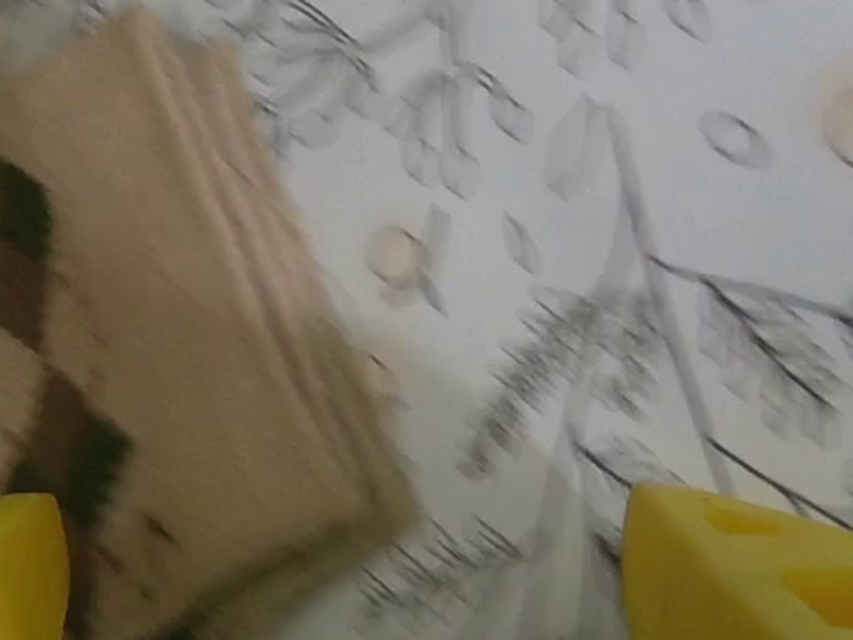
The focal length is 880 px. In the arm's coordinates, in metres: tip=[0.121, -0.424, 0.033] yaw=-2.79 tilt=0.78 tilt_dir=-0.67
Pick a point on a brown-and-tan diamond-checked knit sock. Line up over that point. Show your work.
Brown-and-tan diamond-checked knit sock: at (75, 306)
Going straight down, the gripper lands at: (352, 529)
Gap right in the image ≈ -0.039 m
Gap up in the image ≈ 0.026 m
Image right, in the arm's axes = (cos(yaw), sin(yaw)) = (cos(-2.79), sin(-2.79)) = (-0.939, -0.344)
Image up, in the arm's axes = (-sin(yaw), cos(yaw)) = (0.344, -0.939)
Move = gap right × image right + gap up × image up = -0.039 × (-0.939, -0.344) + 0.026 × (0.344, -0.939) = (0.046, -0.011) m
Goal = tip + move = (0.121, -0.424) + (0.046, -0.011) = (0.167, -0.435) m
Length of the move = √(0.046² + (-0.011)²) = 0.047 m
Lined up before the move (within 0.02 m)? 0.047 ≥ 0.02, so no
